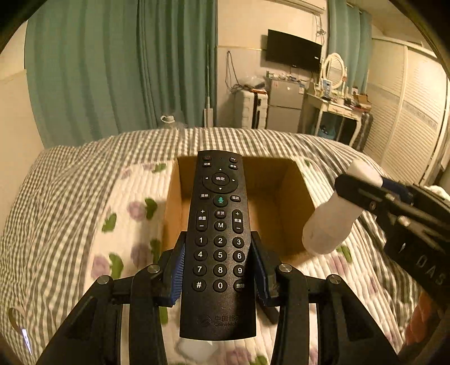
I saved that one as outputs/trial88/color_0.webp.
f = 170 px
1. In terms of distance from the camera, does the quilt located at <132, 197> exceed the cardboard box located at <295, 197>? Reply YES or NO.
YES
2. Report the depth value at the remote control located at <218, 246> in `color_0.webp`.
~0.3 feet
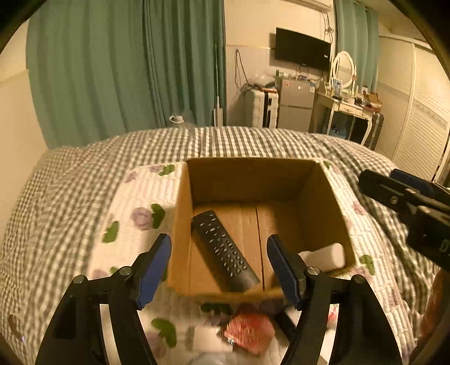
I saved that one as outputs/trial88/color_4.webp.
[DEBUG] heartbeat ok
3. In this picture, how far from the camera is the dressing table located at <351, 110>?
~4.5 feet
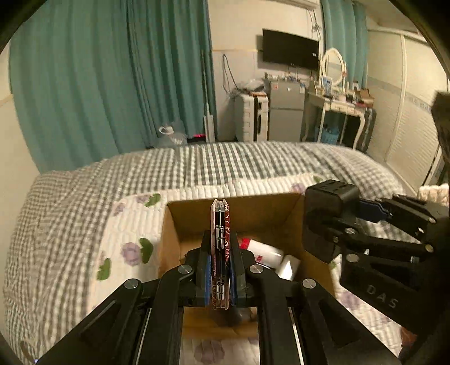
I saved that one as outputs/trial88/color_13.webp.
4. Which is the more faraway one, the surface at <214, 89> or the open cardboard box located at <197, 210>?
The surface at <214, 89>
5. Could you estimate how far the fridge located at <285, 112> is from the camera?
~5.2 feet
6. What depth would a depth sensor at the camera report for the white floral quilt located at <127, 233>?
~1.0 feet
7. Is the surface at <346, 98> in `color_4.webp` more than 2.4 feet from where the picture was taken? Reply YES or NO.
YES
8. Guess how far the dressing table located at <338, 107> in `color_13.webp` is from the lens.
~4.6 feet
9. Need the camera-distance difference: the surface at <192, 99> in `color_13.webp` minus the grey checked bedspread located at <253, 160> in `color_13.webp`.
~4.6 feet
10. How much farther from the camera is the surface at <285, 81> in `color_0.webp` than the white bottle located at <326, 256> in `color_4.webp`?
4.1 feet
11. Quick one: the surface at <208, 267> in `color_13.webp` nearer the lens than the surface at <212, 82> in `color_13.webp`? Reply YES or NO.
YES
